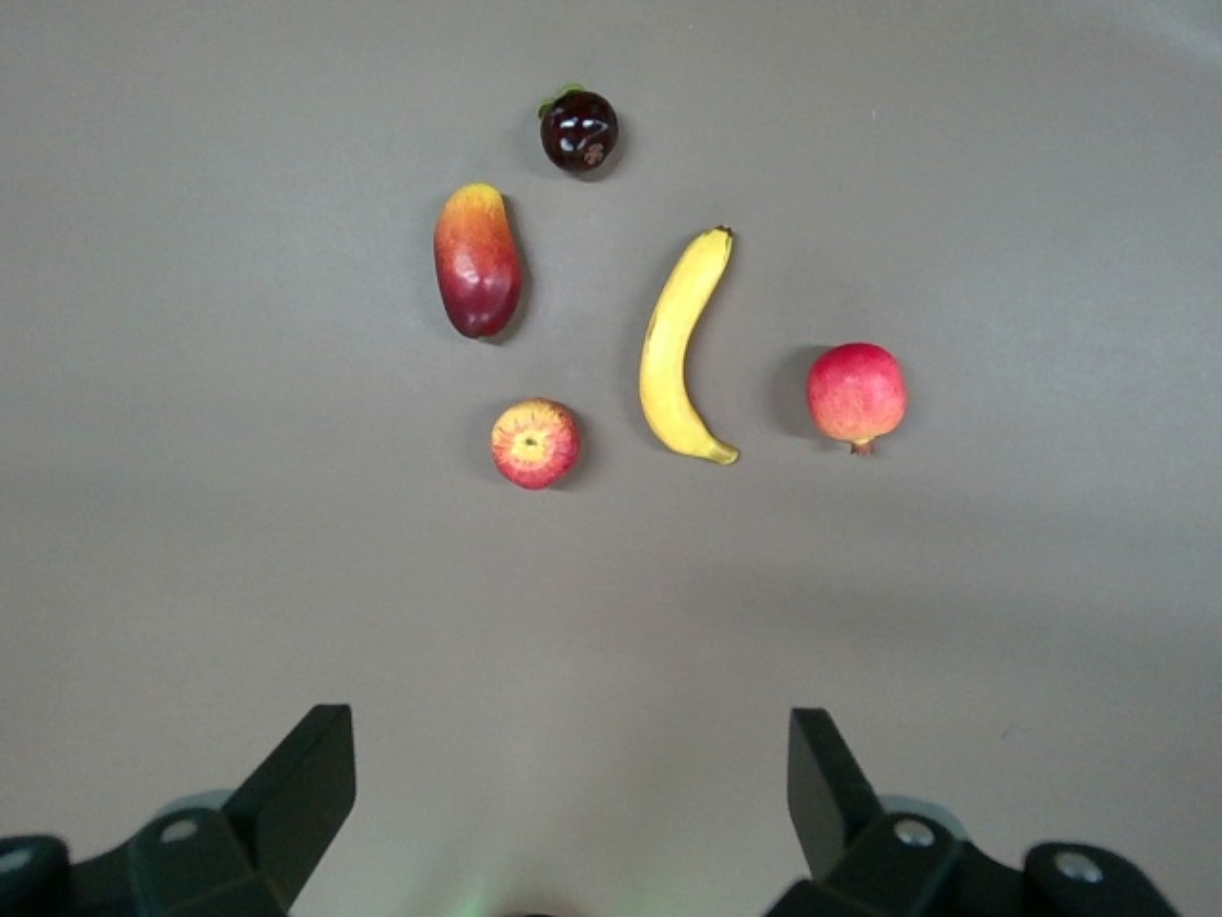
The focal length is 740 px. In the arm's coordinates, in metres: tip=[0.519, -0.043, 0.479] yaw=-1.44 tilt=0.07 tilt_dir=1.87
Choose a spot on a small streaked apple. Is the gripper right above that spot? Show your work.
Small streaked apple: at (537, 440)
Spot straight below the gripper: (646, 482)
Offset right in the picture ≈ -0.083 m
Offset up in the picture ≈ 0.042 m
Picture right, in the arm's axes = (cos(yaw), sin(yaw)) = (cos(-1.44), sin(-1.44)) = (0.130, -0.991)
Picture up, in the arm's axes = (-sin(yaw), cos(yaw)) = (0.991, 0.130)
Move = offset right × picture right + offset up × picture up = -0.083 × (0.130, -0.991) + 0.042 × (0.991, 0.130) = (0.031, 0.088) m
New position = tip + move = (0.519, -0.043) + (0.031, 0.088) = (0.550, 0.045) m
Length of the move = √(0.031² + 0.088²) = 0.093 m
Lined up (within 0.02 m)? 0.093 ≥ 0.02, so no
